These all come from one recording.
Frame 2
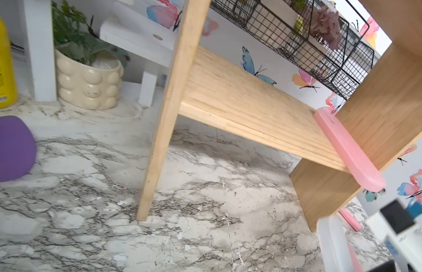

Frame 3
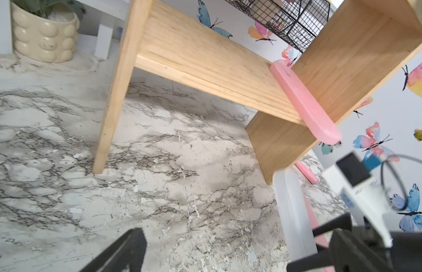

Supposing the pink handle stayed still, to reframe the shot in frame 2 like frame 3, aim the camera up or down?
down
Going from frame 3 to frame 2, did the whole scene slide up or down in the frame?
down
